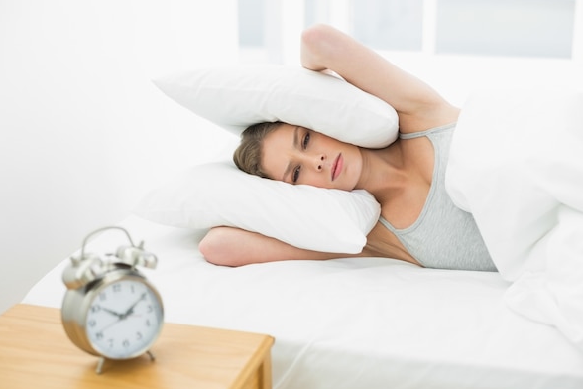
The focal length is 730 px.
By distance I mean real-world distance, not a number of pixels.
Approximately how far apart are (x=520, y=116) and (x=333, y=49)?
0.41 meters

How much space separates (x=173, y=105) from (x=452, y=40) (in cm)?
455

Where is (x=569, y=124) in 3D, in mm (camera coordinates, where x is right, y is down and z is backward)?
(511, -129, -1347)

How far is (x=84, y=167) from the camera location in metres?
1.92

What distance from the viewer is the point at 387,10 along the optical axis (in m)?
5.98

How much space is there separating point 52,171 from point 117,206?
32cm

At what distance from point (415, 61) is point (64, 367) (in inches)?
104

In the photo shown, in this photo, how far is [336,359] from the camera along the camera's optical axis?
1.17m

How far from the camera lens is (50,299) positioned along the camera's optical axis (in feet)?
4.34

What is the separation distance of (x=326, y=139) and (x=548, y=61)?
2221 millimetres

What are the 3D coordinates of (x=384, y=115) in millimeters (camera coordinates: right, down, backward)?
(192, -163, -1516)

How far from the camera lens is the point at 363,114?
1496 millimetres

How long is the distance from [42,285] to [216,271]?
327mm

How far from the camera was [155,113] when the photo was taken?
7.46 feet

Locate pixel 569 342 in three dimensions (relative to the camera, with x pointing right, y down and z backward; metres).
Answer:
(0.44, 0.23, -1.15)

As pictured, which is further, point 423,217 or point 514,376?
point 423,217

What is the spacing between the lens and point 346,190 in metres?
1.55

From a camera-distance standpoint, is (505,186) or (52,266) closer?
(505,186)

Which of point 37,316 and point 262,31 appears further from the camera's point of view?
point 262,31

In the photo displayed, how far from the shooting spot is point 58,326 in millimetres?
1133

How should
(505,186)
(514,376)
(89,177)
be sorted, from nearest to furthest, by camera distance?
1. (514,376)
2. (505,186)
3. (89,177)

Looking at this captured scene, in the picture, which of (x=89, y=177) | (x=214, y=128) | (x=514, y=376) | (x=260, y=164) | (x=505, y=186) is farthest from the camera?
(x=214, y=128)

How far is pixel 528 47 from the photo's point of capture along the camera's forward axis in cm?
607
